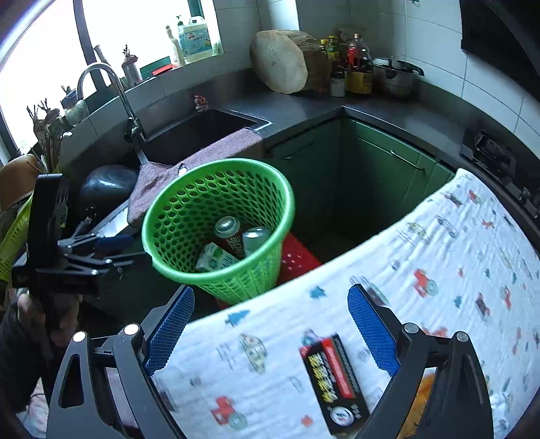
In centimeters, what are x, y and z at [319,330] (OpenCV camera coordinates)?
(5.6, 11.4, 21.0)

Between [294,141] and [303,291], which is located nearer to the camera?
[303,291]

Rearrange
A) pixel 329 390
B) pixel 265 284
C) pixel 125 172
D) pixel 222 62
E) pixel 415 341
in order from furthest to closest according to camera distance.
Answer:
pixel 222 62 → pixel 125 172 → pixel 265 284 → pixel 329 390 → pixel 415 341

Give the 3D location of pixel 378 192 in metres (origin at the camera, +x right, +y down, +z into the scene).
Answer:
(0.441, -0.147, 0.746)

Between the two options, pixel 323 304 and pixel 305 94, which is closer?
pixel 323 304

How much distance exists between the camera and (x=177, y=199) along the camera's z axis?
0.41m

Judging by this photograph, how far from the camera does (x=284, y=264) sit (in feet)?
1.70

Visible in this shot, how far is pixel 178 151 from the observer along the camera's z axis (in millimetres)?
760

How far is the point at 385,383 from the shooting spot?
0.15 meters

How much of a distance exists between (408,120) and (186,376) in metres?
0.90

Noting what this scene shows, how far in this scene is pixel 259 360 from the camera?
7.75 inches

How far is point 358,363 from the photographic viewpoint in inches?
6.99

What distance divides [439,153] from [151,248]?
768 millimetres

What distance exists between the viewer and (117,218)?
0.40m

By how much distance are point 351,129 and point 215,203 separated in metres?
0.56

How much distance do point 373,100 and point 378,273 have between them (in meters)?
0.79

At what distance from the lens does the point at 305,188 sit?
0.77 meters

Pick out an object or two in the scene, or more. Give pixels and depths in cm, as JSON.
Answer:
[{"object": "counter", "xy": [303, 111], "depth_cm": 60.6}, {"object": "white table cloth", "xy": [438, 256], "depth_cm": 23.2}, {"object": "black box", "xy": [334, 381], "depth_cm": 15.6}]
